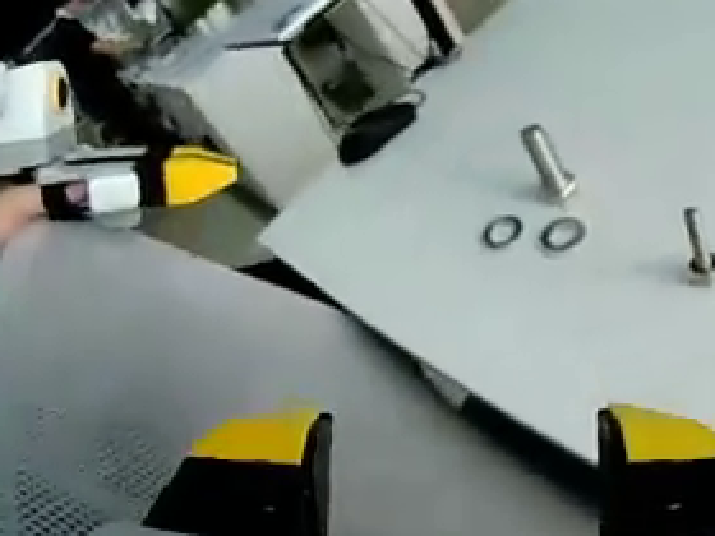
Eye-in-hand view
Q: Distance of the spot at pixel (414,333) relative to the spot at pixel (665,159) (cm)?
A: Estimated: 23.7 cm.
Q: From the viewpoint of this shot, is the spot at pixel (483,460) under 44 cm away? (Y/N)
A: Y
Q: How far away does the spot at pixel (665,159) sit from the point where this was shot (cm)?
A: About 36.3 cm.
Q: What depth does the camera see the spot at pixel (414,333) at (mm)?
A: Looks like 407 mm.
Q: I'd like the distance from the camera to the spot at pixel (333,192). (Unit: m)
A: Approximately 0.636 m.
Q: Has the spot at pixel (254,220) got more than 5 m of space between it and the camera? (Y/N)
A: N
